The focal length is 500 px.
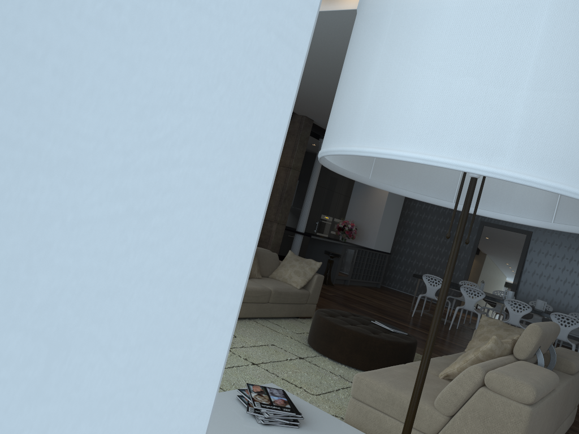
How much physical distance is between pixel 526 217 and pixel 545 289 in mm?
11369

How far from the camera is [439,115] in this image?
2.69 ft

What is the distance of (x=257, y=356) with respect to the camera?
415 cm

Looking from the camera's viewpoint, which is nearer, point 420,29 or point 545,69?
point 545,69

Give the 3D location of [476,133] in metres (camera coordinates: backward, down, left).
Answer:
(-0.79, -0.13, -0.30)

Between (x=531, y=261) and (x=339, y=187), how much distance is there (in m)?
5.38

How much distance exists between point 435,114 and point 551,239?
12.1 metres

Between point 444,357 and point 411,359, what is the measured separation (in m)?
0.54

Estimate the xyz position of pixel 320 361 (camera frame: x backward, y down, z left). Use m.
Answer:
(-4.49, 1.30, -0.28)

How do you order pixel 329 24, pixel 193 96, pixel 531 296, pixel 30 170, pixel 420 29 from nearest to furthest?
pixel 30 170 → pixel 193 96 → pixel 420 29 → pixel 329 24 → pixel 531 296

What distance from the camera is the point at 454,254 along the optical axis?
1109mm

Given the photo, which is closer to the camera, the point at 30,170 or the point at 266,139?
the point at 30,170

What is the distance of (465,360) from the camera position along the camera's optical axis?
340 cm

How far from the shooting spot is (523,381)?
2.61m

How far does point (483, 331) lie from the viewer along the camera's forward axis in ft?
16.1

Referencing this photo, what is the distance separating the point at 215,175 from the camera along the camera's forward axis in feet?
0.81

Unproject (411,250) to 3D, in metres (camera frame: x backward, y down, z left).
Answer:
(-13.37, 0.88, -3.26)

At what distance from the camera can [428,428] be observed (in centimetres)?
282

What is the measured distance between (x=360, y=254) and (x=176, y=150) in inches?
457

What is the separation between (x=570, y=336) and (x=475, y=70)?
12.0m

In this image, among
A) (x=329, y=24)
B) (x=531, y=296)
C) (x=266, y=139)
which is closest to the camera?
(x=266, y=139)

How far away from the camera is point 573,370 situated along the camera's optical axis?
12.4ft

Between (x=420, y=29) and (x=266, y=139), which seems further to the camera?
(x=420, y=29)
